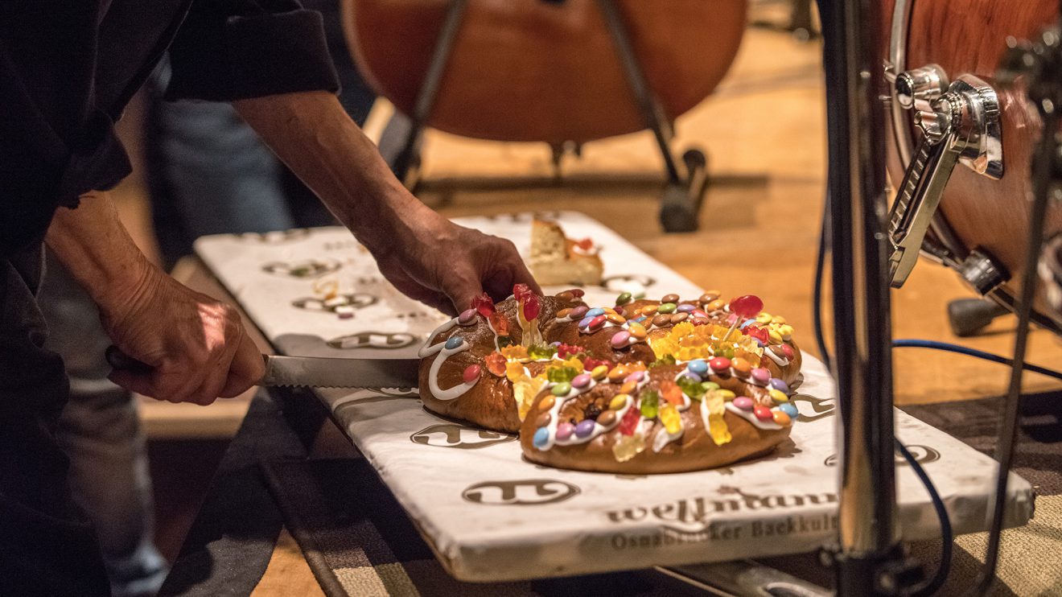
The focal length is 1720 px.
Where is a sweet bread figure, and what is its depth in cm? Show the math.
Position in the image: (618, 380)
Edge pixels: (421, 370), (793, 385)
Size in the image = √((793 - 421)² + (385 - 370)²) = 372 px
True size ≈ 27.0 cm
Distance from the camera = focal length × true size / size in the image = 1720 × 27.0 / 372 = 124.8 cm
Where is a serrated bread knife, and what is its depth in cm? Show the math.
Position in the image: (314, 372)
Edge pixels: (109, 361), (417, 376)
Size in the image = √((417 - 109)² + (376 - 361)²) = 308 px
True size ≈ 24.2 cm
Distance from the camera = focal length × true size / size in the image = 1720 × 24.2 / 308 = 135.1 cm
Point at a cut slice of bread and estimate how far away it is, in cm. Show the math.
Position in the image: (561, 257)
Edge pixels: (531, 237), (600, 282)
Size in the image = √((600 - 531)² + (282 - 237)²) = 82 px
True size ≈ 8.2 cm
Distance from the camera = focal length × true size / size in the image = 1720 × 8.2 / 82 = 172.0 cm
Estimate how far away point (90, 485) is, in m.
1.86
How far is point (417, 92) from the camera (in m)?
2.21
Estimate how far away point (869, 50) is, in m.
0.97
